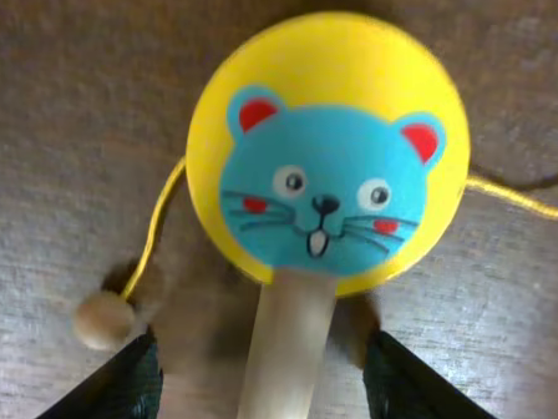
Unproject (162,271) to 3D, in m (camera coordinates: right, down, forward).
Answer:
(-0.026, 0.014, 0.090)

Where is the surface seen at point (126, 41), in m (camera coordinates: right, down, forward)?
(-0.028, -0.031, 0.074)

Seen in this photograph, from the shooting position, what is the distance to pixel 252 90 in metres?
0.07

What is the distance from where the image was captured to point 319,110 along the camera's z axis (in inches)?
2.68

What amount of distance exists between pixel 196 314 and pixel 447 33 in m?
0.08

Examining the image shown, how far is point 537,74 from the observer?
0.08 m

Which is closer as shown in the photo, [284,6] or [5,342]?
[284,6]

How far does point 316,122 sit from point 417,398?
48 millimetres

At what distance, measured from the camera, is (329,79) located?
0.07 m

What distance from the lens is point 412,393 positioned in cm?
6.8

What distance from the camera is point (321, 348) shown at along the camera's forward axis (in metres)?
0.08

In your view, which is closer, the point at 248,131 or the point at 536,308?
the point at 248,131

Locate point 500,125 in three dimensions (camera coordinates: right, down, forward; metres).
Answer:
(0.044, -0.017, 0.081)

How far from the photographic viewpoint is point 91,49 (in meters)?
0.07

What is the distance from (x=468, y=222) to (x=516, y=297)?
23mm

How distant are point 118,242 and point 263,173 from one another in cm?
3.8

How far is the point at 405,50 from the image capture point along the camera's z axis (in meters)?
0.07

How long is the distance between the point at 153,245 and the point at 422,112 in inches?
2.36

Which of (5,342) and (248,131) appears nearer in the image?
(248,131)

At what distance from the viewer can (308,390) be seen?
0.273 ft
